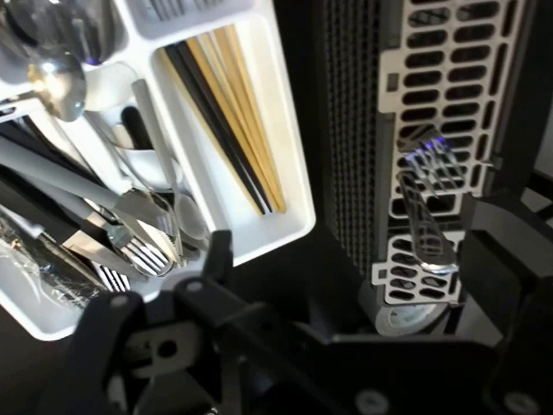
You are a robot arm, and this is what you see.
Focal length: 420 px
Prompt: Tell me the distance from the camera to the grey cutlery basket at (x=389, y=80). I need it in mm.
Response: 270 mm.

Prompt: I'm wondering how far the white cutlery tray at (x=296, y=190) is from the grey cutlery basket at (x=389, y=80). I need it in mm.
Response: 168 mm.

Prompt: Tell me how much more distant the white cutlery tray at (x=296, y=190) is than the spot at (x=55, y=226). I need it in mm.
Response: 69 mm.

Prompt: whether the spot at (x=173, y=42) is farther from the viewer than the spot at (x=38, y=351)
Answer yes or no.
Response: No.

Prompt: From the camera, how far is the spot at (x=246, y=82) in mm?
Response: 362 mm.

